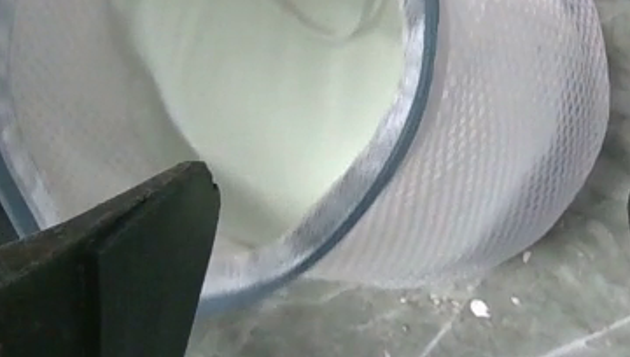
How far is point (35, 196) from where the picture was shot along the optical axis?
0.26 meters

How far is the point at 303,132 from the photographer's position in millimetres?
258

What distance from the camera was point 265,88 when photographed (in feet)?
0.87

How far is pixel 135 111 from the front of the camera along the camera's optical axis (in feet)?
0.95

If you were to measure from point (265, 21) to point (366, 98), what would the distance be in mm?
49

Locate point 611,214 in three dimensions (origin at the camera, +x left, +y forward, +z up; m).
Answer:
(-0.110, 0.273, -0.014)

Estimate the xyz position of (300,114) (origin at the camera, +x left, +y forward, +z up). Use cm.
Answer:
(0.4, 25.9, 2.2)

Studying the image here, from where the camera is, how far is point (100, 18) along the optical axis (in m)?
0.28

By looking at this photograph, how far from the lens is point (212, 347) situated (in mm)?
372

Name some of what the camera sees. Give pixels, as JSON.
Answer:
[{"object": "laundry bag", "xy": [503, 74]}]

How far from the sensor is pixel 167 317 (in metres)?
0.13

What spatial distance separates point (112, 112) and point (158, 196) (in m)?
0.16

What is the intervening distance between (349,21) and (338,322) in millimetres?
143

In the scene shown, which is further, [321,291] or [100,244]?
[321,291]

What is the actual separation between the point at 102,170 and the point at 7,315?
0.625 ft

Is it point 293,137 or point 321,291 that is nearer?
point 293,137

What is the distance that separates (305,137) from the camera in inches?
10.11

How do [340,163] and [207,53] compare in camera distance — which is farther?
[207,53]
